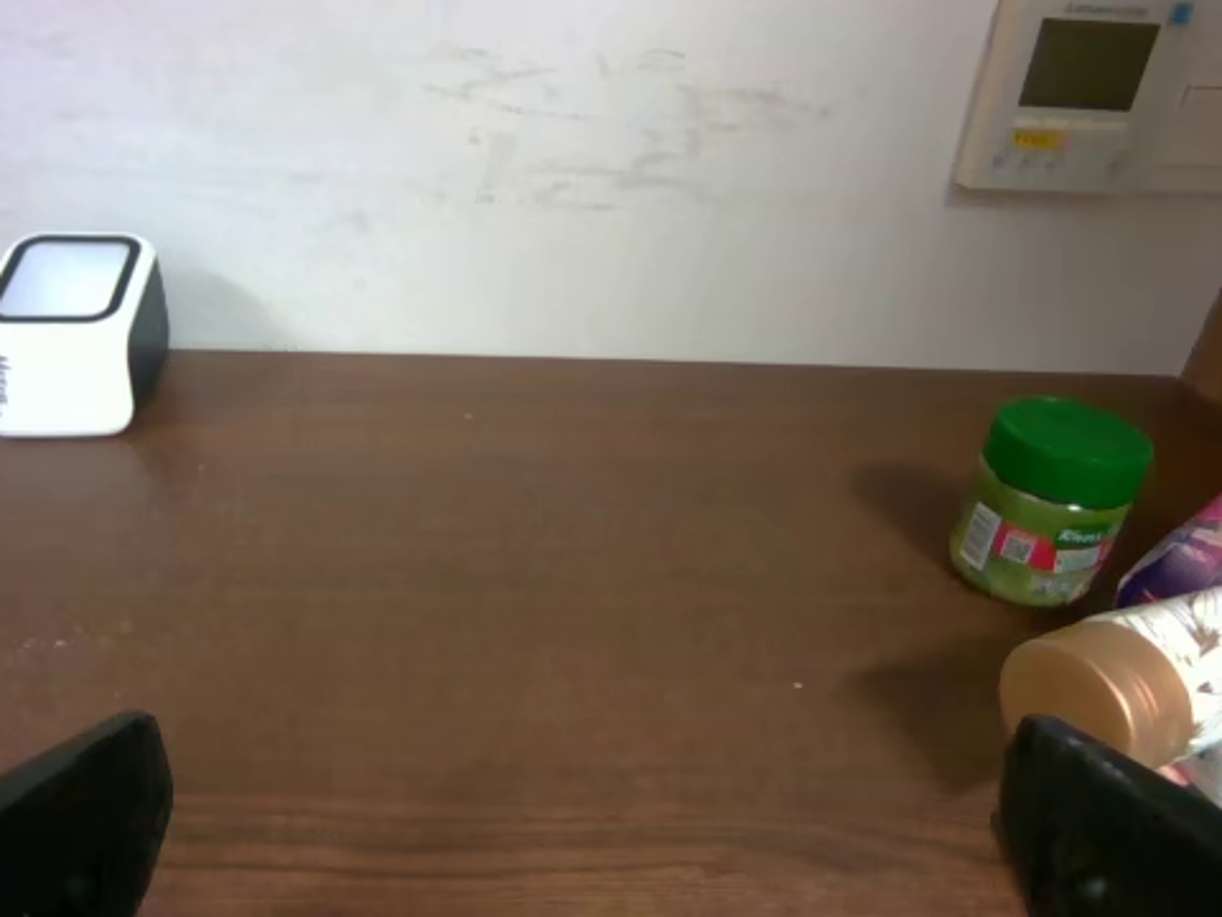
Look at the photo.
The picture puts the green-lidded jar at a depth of 351 millimetres.
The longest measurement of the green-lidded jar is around 96 millimetres.
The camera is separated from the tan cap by 244 millimetres.
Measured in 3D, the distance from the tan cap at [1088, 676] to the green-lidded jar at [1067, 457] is 138 millimetres.
